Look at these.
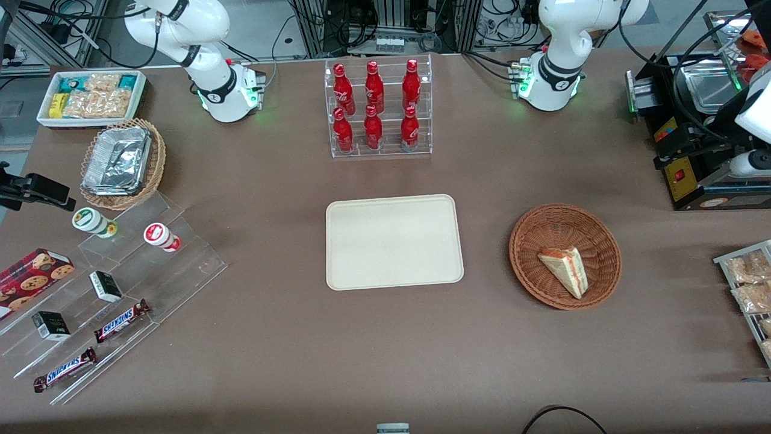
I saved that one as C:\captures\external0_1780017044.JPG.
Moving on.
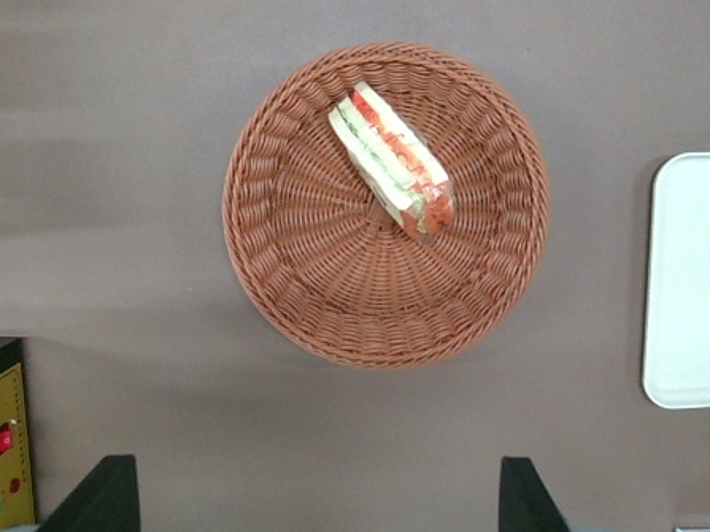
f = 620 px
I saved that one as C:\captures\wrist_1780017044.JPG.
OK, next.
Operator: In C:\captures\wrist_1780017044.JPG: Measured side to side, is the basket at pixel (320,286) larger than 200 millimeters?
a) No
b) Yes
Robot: b)
